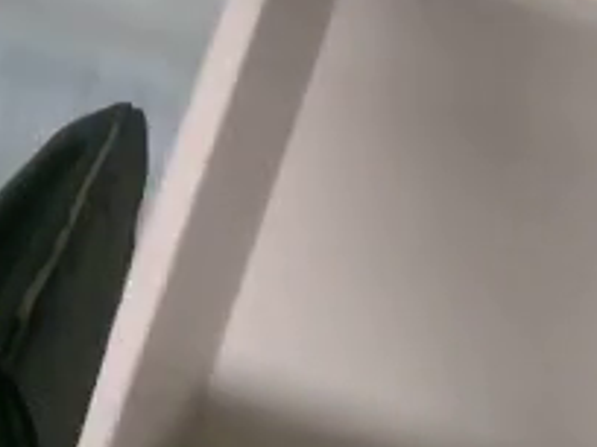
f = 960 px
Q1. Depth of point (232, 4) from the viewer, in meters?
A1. approximately 0.468 meters

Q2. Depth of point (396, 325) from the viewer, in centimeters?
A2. approximately 57.5 centimeters

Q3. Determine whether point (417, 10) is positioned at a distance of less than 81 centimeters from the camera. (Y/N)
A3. Y

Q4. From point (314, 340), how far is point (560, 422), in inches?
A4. approximately 6.0 inches

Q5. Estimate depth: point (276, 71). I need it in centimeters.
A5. approximately 51.9 centimeters

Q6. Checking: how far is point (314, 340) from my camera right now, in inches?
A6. approximately 22.9 inches

